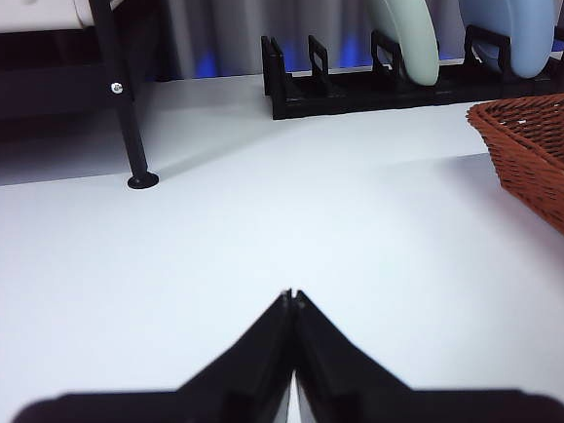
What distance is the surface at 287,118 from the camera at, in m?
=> It's about 0.569 meters away.
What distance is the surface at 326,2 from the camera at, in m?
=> It's about 0.725 meters away.
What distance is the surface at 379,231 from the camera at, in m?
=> It's about 0.351 meters away.
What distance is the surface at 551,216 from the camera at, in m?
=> It's about 0.337 meters away.
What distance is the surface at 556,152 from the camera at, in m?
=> It's about 0.408 meters away.
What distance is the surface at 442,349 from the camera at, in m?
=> It's about 0.250 meters away.
